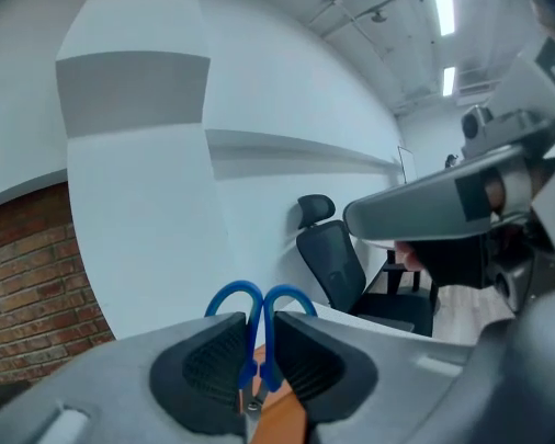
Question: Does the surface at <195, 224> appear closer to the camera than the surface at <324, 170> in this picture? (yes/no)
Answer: Yes

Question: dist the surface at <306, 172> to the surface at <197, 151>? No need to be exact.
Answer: 76 cm

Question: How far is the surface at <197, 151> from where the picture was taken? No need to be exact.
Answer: 45 cm

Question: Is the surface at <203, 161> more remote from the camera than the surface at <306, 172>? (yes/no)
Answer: No

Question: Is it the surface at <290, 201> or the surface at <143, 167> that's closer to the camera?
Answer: The surface at <143, 167>

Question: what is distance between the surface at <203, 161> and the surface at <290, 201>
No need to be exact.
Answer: 58 cm

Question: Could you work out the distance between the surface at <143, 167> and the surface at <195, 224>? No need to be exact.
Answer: 22 cm

